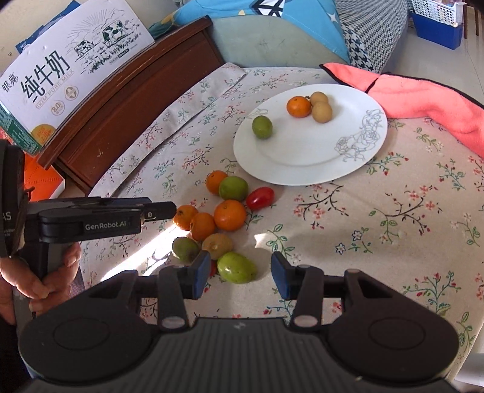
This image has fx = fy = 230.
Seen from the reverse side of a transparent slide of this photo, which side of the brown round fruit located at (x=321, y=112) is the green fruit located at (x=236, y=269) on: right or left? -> right
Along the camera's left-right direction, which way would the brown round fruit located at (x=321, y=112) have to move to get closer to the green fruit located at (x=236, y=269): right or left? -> left
